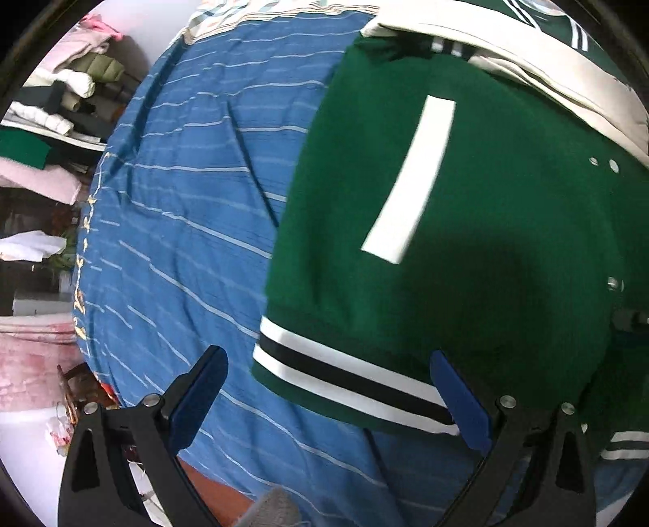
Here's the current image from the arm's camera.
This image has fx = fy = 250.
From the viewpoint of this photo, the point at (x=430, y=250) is 14 centimeters away.
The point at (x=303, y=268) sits 16 centimeters from the camera.
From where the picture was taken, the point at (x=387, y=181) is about 16 centimeters away.
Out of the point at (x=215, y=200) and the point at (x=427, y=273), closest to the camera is the point at (x=427, y=273).
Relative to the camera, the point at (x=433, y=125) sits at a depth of 15 centimeters.
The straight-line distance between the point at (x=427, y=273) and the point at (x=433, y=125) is 11 centimeters.
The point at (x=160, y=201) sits 26 centimeters from the camera.
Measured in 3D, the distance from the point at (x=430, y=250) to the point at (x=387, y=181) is 6 centimeters.
